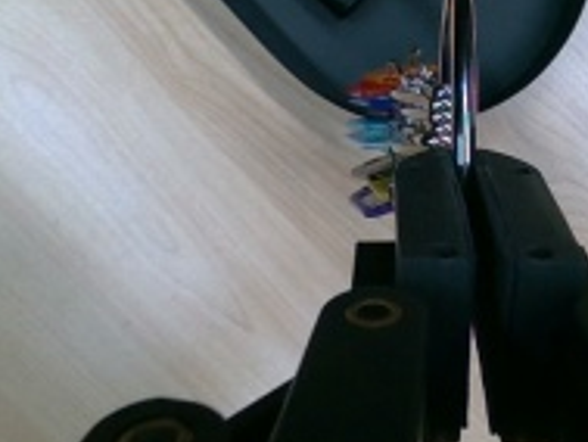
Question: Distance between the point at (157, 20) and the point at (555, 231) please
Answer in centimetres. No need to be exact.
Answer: It's about 26cm.

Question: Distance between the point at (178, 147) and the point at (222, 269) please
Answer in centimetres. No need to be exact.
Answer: It's about 6cm.

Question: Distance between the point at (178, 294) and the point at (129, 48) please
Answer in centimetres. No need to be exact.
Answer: It's about 11cm.

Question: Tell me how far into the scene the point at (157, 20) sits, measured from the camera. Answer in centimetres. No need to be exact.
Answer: Estimated at 31cm.

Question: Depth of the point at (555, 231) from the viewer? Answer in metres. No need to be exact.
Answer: Maybe 0.08m.

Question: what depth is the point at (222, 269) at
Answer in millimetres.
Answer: 327mm or so.

